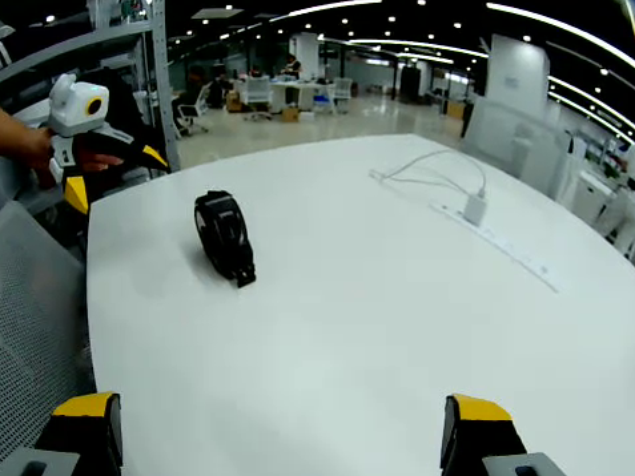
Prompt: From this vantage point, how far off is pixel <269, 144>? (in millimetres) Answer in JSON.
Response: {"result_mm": 2813}

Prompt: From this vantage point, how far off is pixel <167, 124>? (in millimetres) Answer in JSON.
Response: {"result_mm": 962}

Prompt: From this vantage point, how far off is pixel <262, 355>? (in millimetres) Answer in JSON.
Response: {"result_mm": 226}

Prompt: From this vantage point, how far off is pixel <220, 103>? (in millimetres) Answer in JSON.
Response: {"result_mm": 4424}

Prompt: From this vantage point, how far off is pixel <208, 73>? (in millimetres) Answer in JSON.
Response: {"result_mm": 4372}

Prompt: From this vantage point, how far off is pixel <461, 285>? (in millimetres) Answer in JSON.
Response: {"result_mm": 313}

